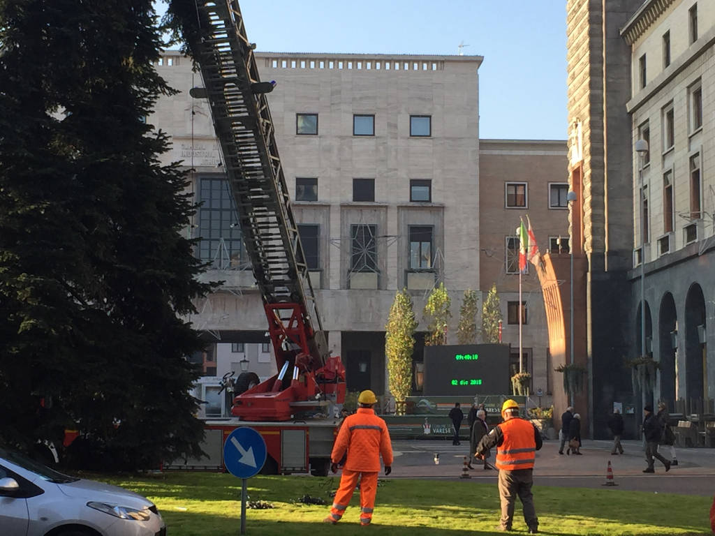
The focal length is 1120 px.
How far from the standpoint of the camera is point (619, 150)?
51.3m

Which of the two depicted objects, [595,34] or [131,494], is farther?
[595,34]

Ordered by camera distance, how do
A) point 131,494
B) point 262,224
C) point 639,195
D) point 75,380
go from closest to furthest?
point 131,494 → point 75,380 → point 262,224 → point 639,195

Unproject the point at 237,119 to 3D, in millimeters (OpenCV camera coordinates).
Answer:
(-2655, -3271, 24719)

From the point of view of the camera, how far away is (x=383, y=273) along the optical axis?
71.4 meters

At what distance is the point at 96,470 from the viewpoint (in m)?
21.3

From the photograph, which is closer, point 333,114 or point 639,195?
point 639,195

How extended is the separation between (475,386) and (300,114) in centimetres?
3086

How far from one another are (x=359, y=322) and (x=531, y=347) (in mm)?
11207

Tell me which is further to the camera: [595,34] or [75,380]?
[595,34]

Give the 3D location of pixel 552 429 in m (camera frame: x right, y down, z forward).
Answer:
(8.89, 7.37, 51.09)

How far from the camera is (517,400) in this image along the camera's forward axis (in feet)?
155

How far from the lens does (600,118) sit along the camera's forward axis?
51719mm

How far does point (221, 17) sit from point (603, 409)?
3222 centimetres

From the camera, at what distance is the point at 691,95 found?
44.9 metres

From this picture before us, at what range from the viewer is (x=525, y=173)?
73938 mm

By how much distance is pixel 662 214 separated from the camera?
47344 mm

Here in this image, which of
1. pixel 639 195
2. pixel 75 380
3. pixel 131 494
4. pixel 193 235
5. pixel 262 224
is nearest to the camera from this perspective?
pixel 131 494

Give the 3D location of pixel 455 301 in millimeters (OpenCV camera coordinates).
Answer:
(6272, 2165, 71688)

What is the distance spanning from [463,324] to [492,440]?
53.8 meters

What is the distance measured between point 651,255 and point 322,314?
25678mm

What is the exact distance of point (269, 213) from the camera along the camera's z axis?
2647 centimetres

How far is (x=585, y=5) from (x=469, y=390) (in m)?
19.3
